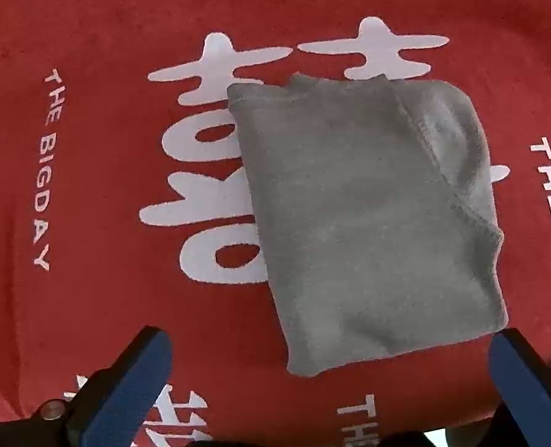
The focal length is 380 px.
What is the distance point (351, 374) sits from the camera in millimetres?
351

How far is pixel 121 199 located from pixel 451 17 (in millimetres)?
472

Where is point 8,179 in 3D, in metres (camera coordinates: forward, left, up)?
(0.469, 0.410, 0.063)

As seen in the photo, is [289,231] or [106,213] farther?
[106,213]

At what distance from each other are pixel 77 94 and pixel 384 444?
60.0cm

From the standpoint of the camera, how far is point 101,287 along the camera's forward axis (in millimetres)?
398

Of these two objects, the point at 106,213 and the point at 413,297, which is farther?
the point at 106,213

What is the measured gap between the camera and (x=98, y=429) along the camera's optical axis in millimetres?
75

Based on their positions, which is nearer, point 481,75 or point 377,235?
point 377,235

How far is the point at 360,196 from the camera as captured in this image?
1.051 feet

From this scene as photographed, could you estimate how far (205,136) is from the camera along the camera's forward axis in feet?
1.36

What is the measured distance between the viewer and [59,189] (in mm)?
438

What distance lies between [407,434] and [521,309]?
0.19 metres

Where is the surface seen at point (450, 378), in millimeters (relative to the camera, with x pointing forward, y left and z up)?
(339, -177, -163)

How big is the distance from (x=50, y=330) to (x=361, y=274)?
0.38 m

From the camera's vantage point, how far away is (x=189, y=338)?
0.37m

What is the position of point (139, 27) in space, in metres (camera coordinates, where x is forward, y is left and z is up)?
(0.402, 0.176, 0.237)

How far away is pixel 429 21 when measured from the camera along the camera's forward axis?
413 millimetres

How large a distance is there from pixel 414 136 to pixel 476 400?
29.0 cm

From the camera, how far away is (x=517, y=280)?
338mm

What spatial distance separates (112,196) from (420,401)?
41.1 centimetres
